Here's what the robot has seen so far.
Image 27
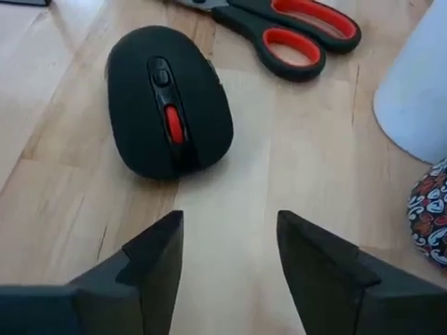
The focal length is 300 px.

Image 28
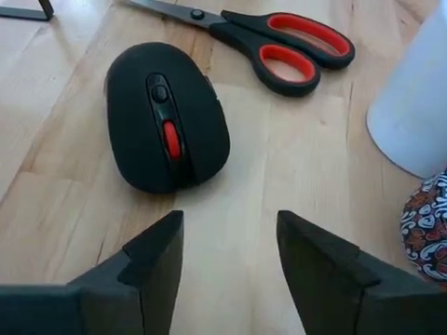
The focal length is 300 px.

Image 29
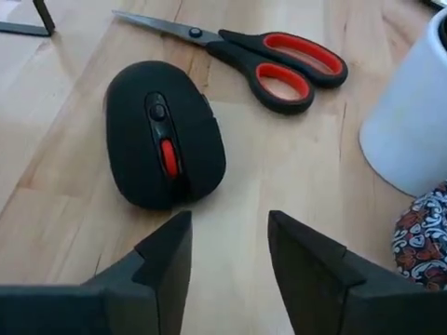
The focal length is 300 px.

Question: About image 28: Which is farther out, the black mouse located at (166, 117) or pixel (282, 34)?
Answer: pixel (282, 34)

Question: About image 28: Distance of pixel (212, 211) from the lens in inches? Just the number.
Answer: 6.3

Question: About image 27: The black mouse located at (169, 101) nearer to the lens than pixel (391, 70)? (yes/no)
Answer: Yes.

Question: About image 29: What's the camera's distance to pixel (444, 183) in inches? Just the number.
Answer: 5.5

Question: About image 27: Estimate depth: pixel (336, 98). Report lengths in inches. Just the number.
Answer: 7.7

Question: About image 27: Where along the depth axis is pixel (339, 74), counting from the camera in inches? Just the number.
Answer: 8.1

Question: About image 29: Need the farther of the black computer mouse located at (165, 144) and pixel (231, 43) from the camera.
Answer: pixel (231, 43)

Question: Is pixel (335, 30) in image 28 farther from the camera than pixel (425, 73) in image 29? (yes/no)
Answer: Yes.

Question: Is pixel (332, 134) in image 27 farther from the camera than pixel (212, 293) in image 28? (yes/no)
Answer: Yes.

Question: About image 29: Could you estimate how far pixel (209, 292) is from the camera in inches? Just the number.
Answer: 5.7

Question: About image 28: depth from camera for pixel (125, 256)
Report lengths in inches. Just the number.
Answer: 2.7

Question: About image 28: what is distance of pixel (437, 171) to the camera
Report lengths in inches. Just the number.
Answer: 6.5

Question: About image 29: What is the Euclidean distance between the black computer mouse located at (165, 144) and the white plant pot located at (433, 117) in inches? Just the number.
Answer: 5.0

